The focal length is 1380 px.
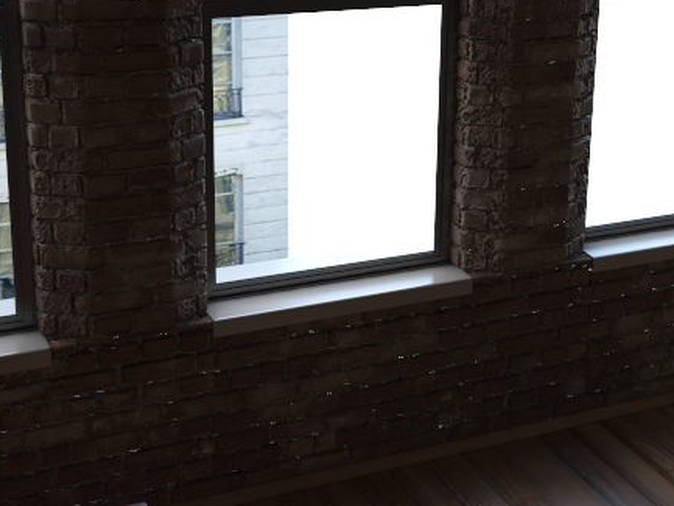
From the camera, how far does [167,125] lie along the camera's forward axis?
4334mm

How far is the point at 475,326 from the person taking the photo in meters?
5.04

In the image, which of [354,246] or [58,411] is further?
[354,246]

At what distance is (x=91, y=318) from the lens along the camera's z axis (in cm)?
447

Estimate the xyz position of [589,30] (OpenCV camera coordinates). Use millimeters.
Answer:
(898, -794, 4834)

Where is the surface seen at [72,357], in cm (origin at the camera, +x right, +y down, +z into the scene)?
(-82, 32, 449)

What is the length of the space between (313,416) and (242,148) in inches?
38.6

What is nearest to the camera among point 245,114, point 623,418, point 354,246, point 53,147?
point 53,147

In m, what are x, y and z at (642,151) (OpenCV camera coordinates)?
(1.18, -0.39, 5.27)

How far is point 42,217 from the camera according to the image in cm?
437

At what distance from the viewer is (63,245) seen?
173 inches

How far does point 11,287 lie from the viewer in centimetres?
452

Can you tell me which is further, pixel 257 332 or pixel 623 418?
pixel 623 418

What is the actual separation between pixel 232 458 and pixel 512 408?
1.10 meters

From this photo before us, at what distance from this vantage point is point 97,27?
13.6 ft

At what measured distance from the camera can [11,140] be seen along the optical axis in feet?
14.2

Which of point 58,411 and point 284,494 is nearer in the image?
point 58,411

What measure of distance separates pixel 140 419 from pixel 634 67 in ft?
7.20

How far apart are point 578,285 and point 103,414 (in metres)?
1.78

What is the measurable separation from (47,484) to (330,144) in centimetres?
142

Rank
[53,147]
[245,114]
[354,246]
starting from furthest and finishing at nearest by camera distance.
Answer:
1. [354,246]
2. [245,114]
3. [53,147]

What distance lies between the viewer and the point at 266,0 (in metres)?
4.48

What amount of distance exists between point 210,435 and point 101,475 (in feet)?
1.21
